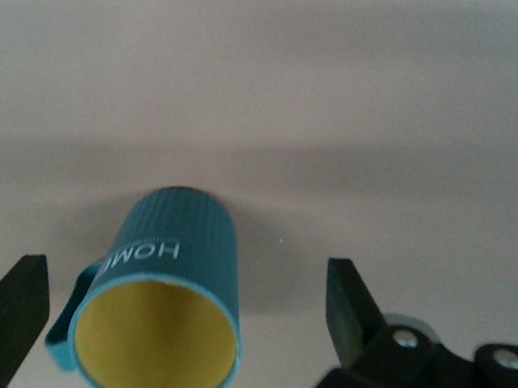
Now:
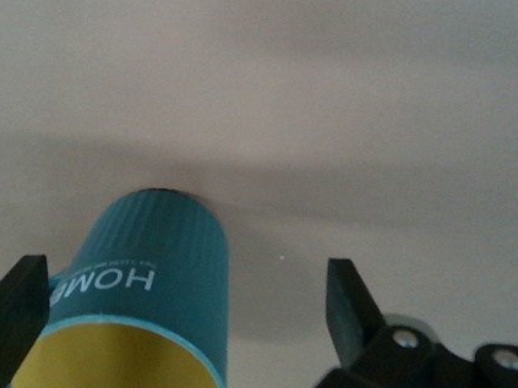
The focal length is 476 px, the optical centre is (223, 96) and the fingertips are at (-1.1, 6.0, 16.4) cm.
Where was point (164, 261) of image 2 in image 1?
[186, 238]
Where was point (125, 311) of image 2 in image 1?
[160, 271]
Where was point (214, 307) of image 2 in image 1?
[227, 273]
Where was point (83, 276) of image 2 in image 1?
[124, 250]
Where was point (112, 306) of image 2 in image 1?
[150, 268]
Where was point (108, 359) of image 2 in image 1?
[150, 313]
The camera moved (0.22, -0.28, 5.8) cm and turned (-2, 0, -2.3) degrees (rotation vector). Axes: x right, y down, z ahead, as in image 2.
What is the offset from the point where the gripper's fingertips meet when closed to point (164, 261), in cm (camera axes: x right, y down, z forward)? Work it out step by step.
Same point in image 1: (186, 238)
Lens distortion: small
With the camera's turn undone = (186, 238) rotated by (2, 0, 2.3) degrees = (181, 219)
Disparity in y = 219 - 261 = -42 px
Pixels from centre = 219 - 96 = 123 px
Depth = (focal length * move down - pixels from centre * move ahead) / disparity = (476 * (-0.28) - 123 * 5.8) / (-42) = (-133.28 - 713.4) / (-42) = -846.68 / (-42) = 20.2 cm
Right of the camera = (x - centre x) * depth / focal length = (164 - 223) * 20.2 / 476 = -2.5 cm
Down from the camera = (y - centre y) * depth / focal length = (261 - 96) * 20.2 / 476 = 7.0 cm
From the fingertips = (right, down, depth) - fingertips = (-2.5, 7.0, 20.2) - (-1.1, 6.0, 16.4) = (-1.4, 1.0, 3.8) cm
Would the fingertips close on that exact spot? no
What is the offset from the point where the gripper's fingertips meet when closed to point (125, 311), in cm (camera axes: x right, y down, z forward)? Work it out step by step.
Same point in image 1: (160, 271)
Lens distortion: small
With the camera's turn undone = (160, 271) rotated by (2, 0, 2.3) degrees = (154, 250)
Disparity in y = 250 - 311 = -61 px
Pixels from centre = 250 - 96 = 154 px
Depth = (focal length * move down - pixels from centre * move ahead) / disparity = (476 * (-0.28) - 154 * 5.8) / (-61) = (-133.28 - 893.2) / (-61) = -1026.48 / (-61) = 16.8 cm
Right of the camera = (x - centre x) * depth / focal length = (125 - 223) * 16.8 / 476 = -3.5 cm
Down from the camera = (y - centre y) * depth / focal length = (311 - 96) * 16.8 / 476 = 7.6 cm
From the fingertips = (right, down, depth) - fingertips = (-3.5, 7.6, 16.8) - (-1.1, 6.0, 16.4) = (-2.4, 1.6, 0.4) cm
Would the fingertips close on that exact spot? maybe
